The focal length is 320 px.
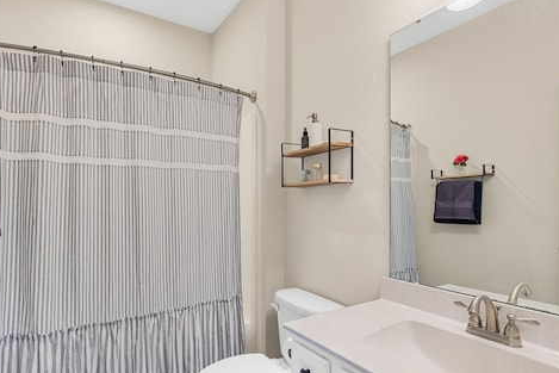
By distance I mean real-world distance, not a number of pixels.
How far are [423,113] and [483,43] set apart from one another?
0.29 m

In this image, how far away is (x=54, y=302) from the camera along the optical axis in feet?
4.87

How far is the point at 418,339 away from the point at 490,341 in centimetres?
22

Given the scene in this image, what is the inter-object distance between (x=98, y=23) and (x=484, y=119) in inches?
101

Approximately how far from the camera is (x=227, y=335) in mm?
1987

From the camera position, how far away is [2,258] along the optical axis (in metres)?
1.40

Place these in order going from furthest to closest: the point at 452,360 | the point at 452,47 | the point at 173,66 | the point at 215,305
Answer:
the point at 173,66, the point at 215,305, the point at 452,47, the point at 452,360

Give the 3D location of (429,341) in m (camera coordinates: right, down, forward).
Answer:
(0.53, 0.55, 1.10)

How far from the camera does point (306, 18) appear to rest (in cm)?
204

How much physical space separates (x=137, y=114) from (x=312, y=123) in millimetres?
995

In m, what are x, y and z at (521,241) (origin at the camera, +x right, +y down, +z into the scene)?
(0.80, 0.19, 1.06)

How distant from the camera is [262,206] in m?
2.13

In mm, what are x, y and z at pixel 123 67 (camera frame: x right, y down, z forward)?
(-865, -649, 1772)

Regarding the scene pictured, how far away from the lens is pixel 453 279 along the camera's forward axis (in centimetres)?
123

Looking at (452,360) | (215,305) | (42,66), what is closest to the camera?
(452,360)

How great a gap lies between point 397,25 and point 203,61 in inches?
71.8

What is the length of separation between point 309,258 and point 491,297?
1.01 metres

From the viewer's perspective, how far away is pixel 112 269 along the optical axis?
1641 millimetres

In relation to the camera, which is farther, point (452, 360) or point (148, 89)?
point (148, 89)

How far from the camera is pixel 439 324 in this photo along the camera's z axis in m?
1.13

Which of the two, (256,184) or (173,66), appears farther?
(173,66)

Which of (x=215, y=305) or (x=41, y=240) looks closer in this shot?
(x=41, y=240)

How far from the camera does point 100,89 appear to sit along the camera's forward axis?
171 cm
